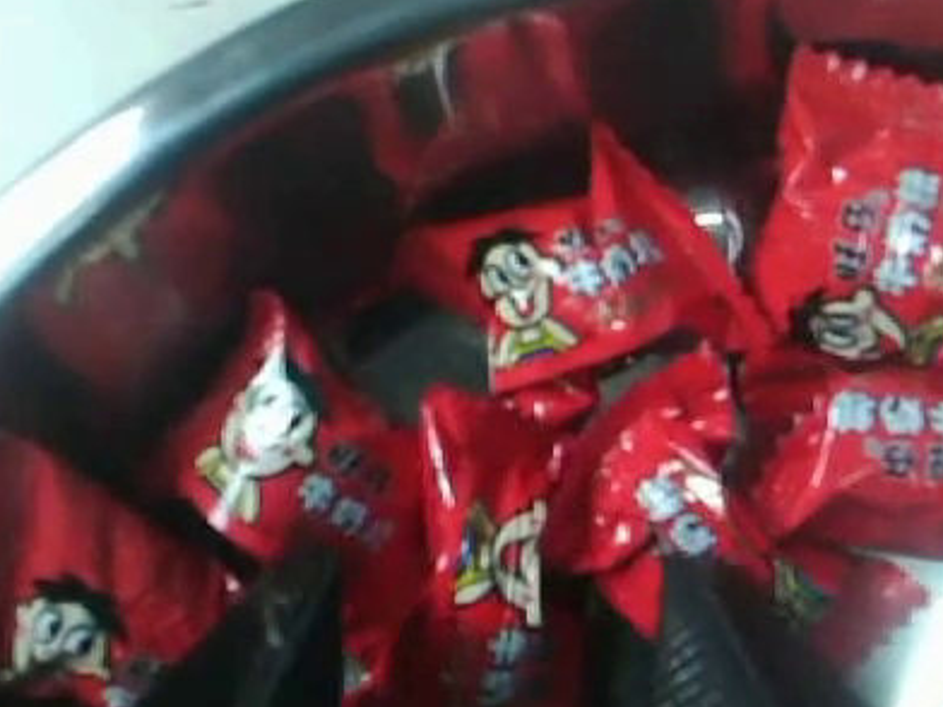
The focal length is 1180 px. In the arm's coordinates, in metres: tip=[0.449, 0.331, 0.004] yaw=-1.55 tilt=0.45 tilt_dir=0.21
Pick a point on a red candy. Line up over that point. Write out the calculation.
Red candy: pixel (876, 253)
Where the gripper would land: (510, 626)
Offset right in the picture: about 0.039 m
Offset up in the picture: about 0.040 m
Picture right, in the arm's axes = (cos(yaw), sin(yaw)) = (cos(-1.55), sin(-1.55)) = (0.021, -1.000)
Picture up, in the arm's axes = (-sin(yaw), cos(yaw)) = (1.000, 0.021)
Move = offset right * picture right + offset up * picture up = 0.039 * (0.021, -1.000) + 0.040 * (1.000, 0.021) = (0.041, -0.038) m
Goal = tip + move = (0.449, 0.331) + (0.041, -0.038) = (0.490, 0.293) m
Length of the move = sqrt(0.041^2 + (-0.038)^2) = 0.056 m
Lined up before the move (within 0.02 m)? 0.056 >= 0.02, so no
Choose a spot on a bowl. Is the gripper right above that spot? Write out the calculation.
Bowl: pixel (357, 114)
Where the gripper would land: (510, 626)
Offset right in the picture: about -0.015 m
Offset up in the picture: about 0.052 m
Picture right, in the arm's axes = (cos(yaw), sin(yaw)) = (cos(-1.55), sin(-1.55)) = (0.021, -1.000)
Picture up, in the arm's axes = (-sin(yaw), cos(yaw)) = (1.000, 0.021)
Move = offset right * picture right + offset up * picture up = -0.015 * (0.021, -1.000) + 0.052 * (1.000, 0.021) = (0.052, 0.016) m
Goal = tip + move = (0.449, 0.331) + (0.052, 0.016) = (0.501, 0.347) m
Length of the move = sqrt(0.052^2 + 0.016^2) = 0.054 m
Lined up (within 0.02 m)? 0.054 >= 0.02, so no
